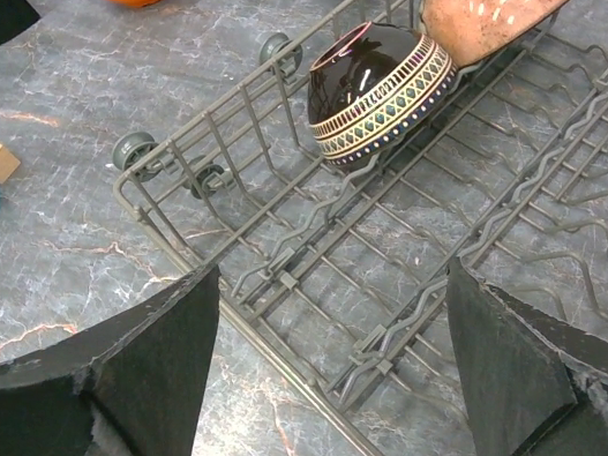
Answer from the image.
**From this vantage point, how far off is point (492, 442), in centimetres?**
10.5 centimetres

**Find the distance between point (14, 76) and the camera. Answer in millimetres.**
510 millimetres

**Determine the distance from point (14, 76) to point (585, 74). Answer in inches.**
21.0 inches

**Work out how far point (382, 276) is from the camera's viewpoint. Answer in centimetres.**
34.0 centimetres

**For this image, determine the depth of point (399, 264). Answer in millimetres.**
338 millimetres

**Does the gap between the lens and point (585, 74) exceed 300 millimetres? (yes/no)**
Yes

